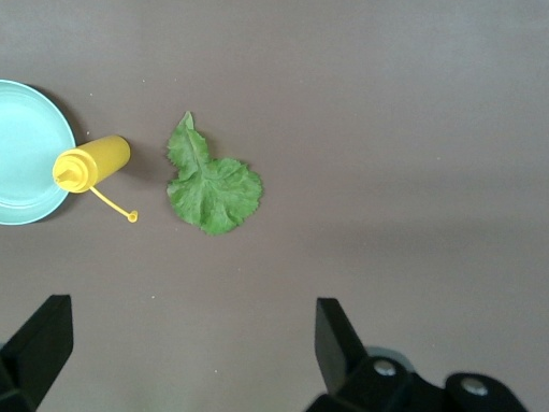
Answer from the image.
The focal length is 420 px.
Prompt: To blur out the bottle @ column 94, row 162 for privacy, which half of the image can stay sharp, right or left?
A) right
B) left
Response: A

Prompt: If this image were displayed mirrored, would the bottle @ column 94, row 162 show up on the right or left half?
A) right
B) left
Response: A

